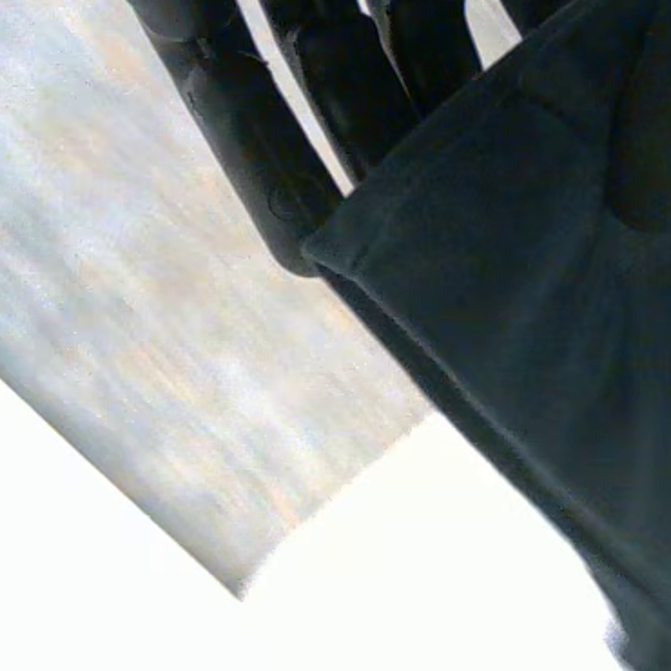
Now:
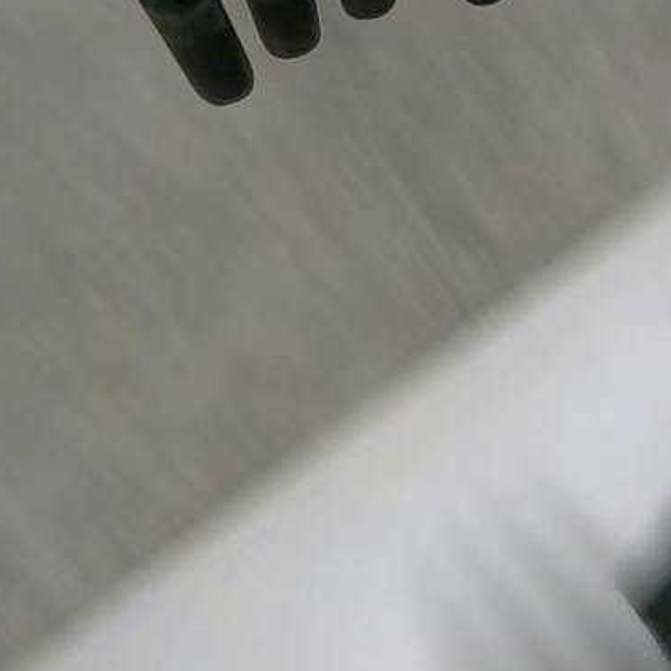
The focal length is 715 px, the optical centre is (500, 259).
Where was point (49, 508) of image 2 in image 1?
[297, 406]
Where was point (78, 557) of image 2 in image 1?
[324, 448]
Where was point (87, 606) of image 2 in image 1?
[336, 491]
